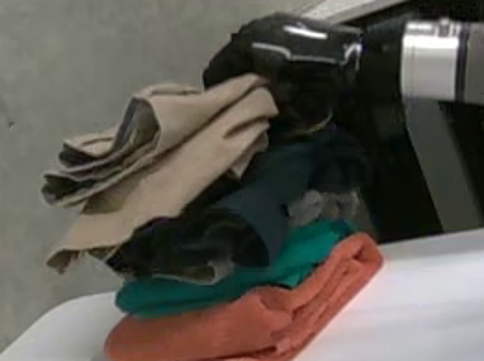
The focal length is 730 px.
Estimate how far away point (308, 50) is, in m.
0.59
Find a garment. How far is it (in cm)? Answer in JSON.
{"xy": [242, 339], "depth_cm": 58.1}
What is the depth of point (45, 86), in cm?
106.5
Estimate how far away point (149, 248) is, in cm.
61.8
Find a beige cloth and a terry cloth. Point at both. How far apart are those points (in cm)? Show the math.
Beige cloth: pixel (164, 186), depth ~ 55.9 cm
Terry cloth: pixel (242, 224), depth ~ 54.7 cm
Gap across the image ~ 6.5 cm
Depth gap = 55.9 - 54.7 = 1.2 cm
Distance = sqrt(gap across the image**2 + depth gap**2) = sqrt(6.5**2 + 1.2**2) = 6.6 cm
